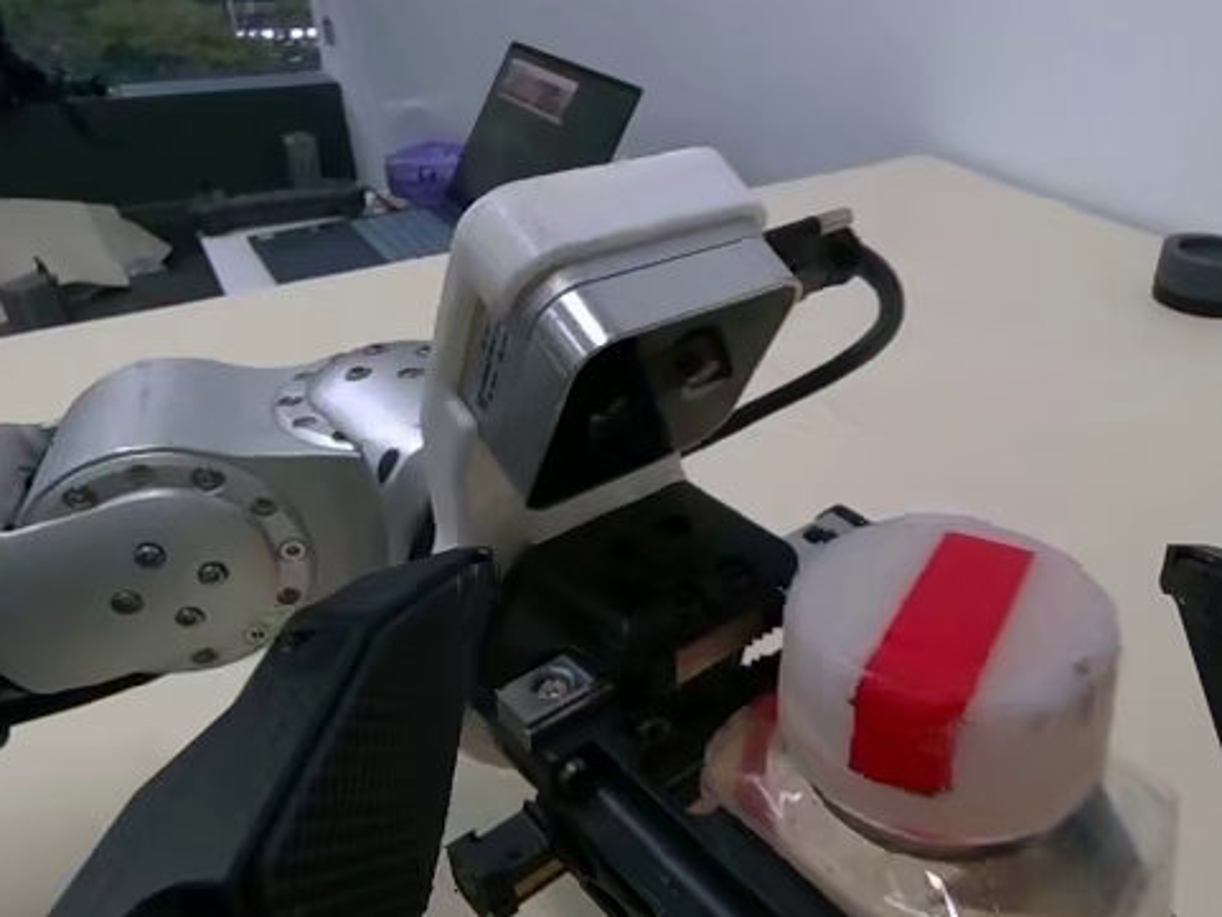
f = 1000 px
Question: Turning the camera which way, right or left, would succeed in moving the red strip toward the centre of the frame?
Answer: right

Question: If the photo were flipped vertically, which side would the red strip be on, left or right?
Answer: right

